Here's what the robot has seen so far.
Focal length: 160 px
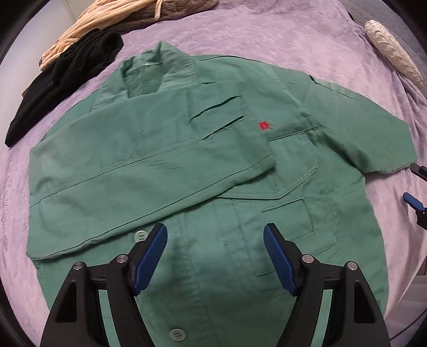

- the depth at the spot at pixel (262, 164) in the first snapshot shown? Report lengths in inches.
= 6.7
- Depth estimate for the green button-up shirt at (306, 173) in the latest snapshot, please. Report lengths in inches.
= 6.6
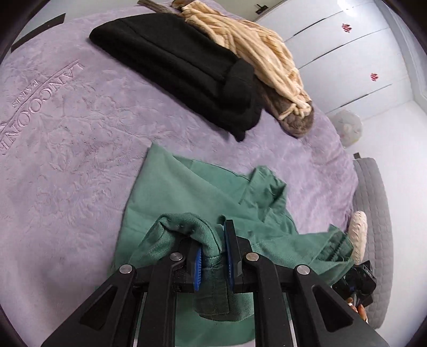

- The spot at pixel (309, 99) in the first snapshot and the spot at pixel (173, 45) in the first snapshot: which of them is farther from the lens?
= spot at pixel (173, 45) in the first snapshot
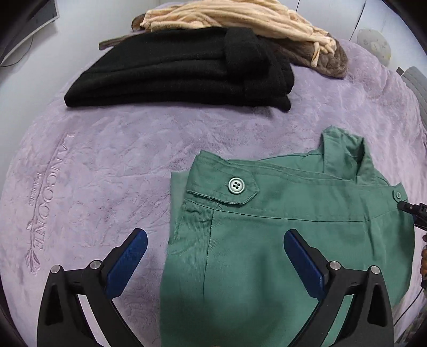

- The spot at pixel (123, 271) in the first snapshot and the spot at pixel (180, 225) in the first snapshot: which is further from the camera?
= spot at pixel (180, 225) in the first snapshot
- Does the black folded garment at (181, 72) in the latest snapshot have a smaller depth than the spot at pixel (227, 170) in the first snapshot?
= no
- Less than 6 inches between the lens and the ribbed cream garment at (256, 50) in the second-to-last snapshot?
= no
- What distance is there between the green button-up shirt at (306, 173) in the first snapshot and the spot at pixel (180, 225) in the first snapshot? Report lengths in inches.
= 5.9
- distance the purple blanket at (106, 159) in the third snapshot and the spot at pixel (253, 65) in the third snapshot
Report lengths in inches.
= 9.4
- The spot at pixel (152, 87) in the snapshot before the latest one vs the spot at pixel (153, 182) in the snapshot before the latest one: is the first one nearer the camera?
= no
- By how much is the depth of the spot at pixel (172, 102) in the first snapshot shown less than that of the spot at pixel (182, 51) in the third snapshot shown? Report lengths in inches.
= 1.5
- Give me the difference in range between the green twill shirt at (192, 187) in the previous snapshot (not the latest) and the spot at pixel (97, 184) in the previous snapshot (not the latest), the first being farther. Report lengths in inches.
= 2.7
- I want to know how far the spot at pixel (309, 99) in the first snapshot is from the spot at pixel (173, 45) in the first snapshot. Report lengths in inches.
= 11.4
